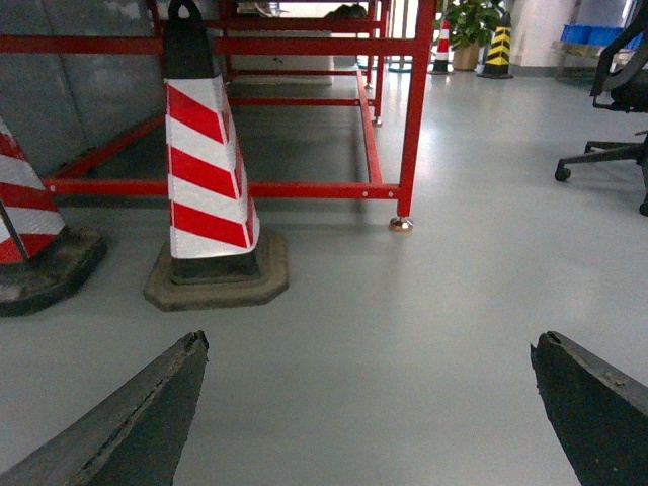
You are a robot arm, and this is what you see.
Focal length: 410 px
pixel (181, 185) / the office chair at (630, 93) distance	1575mm
Distance (pixel (572, 172), pixel (17, 253))	2095mm
the office chair at (630, 93) range from camera	1455mm
d(pixel (425, 68), pixel (392, 391))	835mm
